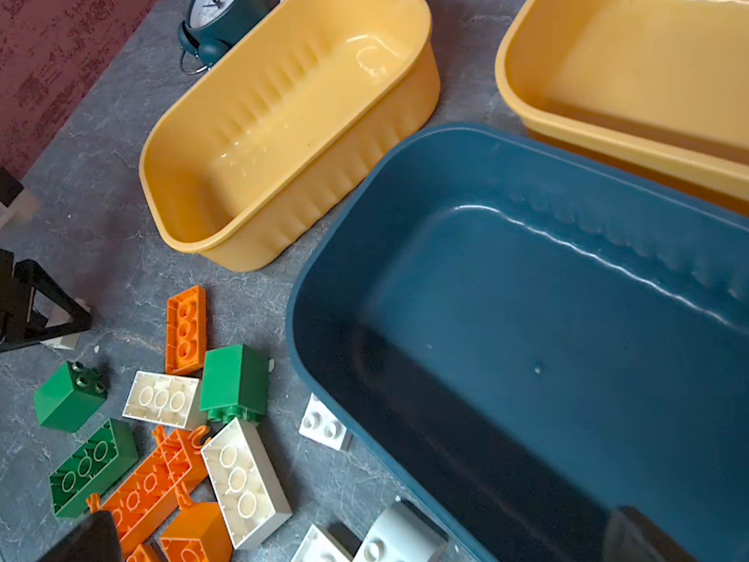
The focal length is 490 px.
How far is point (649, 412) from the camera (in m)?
0.238
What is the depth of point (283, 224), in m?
0.359
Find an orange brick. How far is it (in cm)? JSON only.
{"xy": [186, 311], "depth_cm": 40.0}
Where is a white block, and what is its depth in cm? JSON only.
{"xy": [250, 494], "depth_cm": 29.1}
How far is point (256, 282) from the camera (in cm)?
39.3
